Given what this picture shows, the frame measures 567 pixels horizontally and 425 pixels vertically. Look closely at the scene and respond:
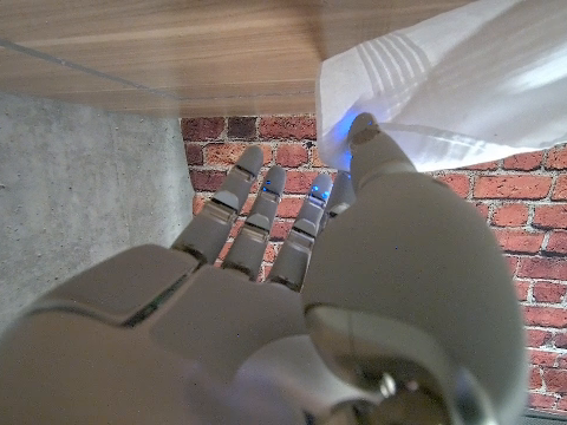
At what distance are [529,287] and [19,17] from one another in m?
1.042

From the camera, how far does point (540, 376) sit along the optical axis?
0.725 metres

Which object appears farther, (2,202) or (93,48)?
(2,202)

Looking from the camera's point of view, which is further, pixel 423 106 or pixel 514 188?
pixel 514 188

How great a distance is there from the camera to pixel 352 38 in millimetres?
236

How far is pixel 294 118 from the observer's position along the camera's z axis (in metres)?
0.710

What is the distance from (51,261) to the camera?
20.52 inches

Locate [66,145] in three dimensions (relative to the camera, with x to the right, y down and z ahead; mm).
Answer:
(-420, -119, 549)

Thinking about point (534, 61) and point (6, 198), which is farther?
point (6, 198)

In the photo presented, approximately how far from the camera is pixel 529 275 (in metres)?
0.669

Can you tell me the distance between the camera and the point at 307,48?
0.263 metres

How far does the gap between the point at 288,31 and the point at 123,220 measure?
63.2cm

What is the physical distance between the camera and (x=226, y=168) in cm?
77.4

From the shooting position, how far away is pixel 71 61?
0.308 meters

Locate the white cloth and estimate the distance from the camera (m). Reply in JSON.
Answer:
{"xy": [509, 82], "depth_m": 0.109}

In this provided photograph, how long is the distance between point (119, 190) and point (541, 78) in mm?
762

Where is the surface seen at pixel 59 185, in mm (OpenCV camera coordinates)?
(-426, -46, 537)

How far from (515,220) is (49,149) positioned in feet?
3.453
